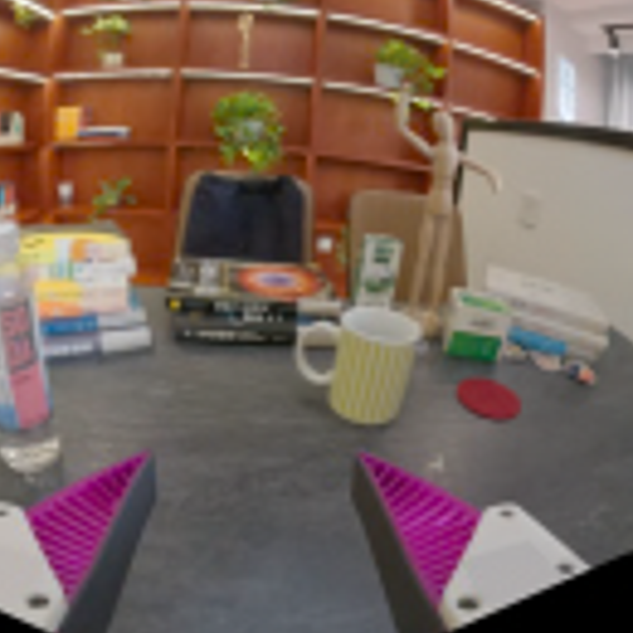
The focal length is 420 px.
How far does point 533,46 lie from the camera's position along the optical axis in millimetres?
2185

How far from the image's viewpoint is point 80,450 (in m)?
0.314

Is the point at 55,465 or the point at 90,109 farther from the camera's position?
the point at 90,109

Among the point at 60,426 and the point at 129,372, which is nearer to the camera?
the point at 60,426

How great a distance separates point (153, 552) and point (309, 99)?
2.532m

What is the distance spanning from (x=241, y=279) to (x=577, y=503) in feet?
1.767

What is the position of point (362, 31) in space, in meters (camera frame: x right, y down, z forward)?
(0.347, -1.702, 2.150)

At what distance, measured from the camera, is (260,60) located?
2174 millimetres

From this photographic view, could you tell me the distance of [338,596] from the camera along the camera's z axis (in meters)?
0.237

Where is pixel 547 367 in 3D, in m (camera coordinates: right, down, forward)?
(0.364, 0.083, 0.588)

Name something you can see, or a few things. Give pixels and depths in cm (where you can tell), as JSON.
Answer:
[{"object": "clear plastic water bottle", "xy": [12, 353]}, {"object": "pale yellow mug", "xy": [367, 362], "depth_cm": 39.5}, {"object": "dark jacket", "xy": [245, 241], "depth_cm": 116.1}, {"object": "grey table", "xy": [241, 518], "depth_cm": 29.0}, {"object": "small red lid", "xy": [484, 391], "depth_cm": 50.8}]

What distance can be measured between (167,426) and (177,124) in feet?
7.579

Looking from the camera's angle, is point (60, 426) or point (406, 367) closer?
point (60, 426)

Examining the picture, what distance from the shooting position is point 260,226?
1159 mm

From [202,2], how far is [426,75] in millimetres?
1354

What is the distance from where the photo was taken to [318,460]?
36.7cm

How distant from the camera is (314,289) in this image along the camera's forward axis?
635mm

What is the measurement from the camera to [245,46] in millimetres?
2072
